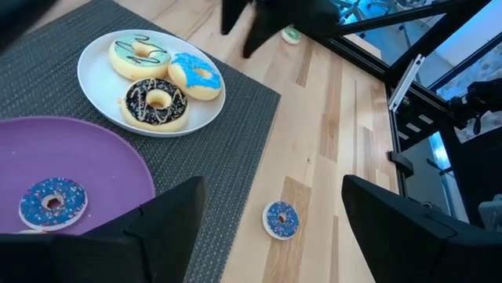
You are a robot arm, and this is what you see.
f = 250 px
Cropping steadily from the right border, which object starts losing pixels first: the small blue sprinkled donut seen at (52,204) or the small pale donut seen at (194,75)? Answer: the small pale donut
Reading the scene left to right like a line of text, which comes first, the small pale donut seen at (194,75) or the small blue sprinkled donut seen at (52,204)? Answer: the small blue sprinkled donut
